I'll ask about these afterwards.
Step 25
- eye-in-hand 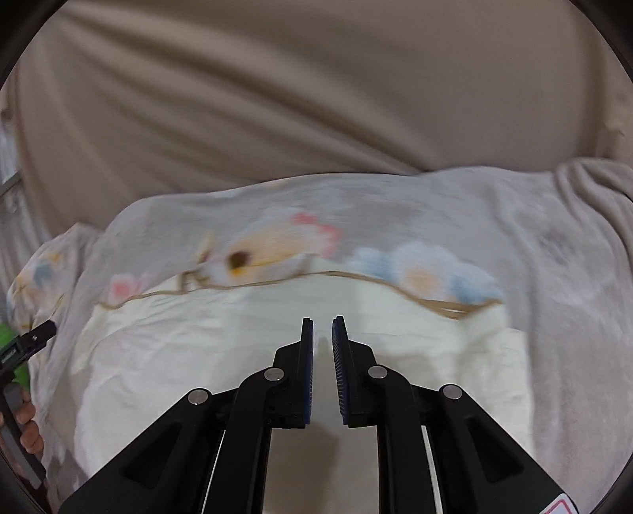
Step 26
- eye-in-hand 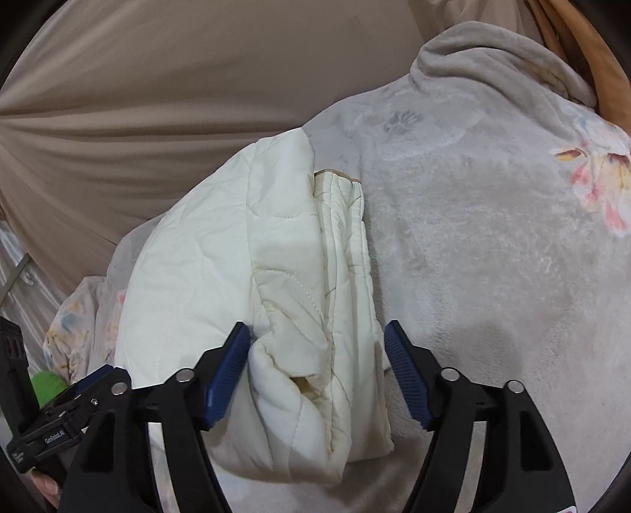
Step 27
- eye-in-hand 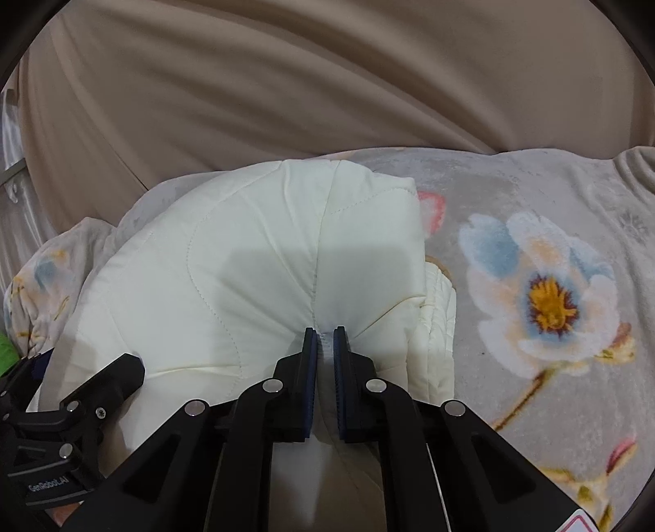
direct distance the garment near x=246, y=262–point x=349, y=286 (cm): 5.3
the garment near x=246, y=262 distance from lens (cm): 12.2
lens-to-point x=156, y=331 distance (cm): 10.3
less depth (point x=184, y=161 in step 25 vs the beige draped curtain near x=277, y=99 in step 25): beige draped curtain near x=277, y=99 in step 25
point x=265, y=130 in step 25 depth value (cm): 29.8
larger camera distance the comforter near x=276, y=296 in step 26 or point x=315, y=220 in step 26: point x=315, y=220 in step 26
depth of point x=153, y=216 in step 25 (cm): 38.3
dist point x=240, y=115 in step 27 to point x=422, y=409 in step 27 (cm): 36.9
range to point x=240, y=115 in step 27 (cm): 28.1
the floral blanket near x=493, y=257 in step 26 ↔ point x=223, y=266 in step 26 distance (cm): 18.1
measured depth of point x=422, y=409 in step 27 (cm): 7.1
